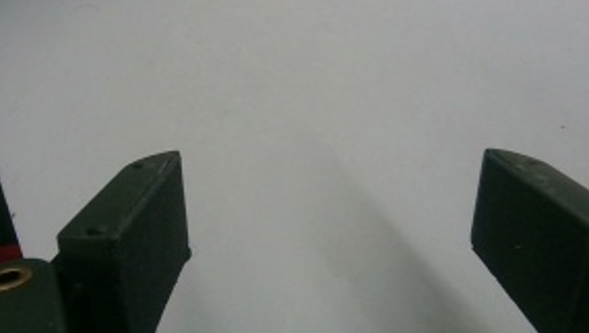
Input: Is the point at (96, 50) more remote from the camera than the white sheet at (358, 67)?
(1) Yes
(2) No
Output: 1
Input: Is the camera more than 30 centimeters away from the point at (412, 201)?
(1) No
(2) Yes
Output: 1
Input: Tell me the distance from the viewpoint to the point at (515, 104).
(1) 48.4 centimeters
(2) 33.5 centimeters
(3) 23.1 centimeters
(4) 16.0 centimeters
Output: 4
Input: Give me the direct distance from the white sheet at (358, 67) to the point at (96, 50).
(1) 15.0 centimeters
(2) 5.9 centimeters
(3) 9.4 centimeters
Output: 1
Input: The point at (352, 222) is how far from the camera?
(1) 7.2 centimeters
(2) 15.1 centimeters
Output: 2
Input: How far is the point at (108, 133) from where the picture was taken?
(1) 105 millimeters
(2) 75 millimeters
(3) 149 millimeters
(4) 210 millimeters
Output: 4
